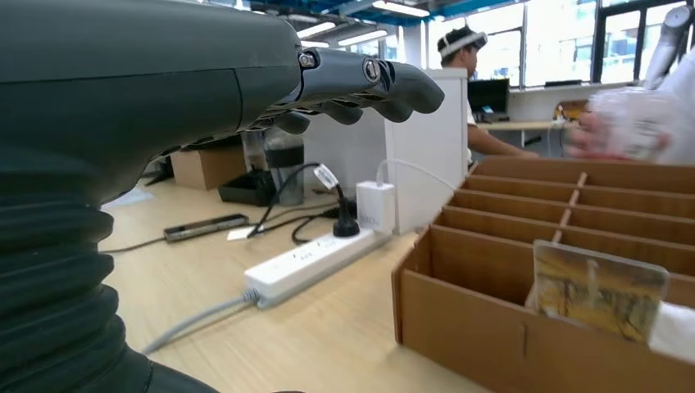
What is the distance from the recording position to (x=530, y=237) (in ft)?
0.869

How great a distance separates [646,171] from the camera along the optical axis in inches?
10.35

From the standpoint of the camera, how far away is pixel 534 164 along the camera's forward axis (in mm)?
312
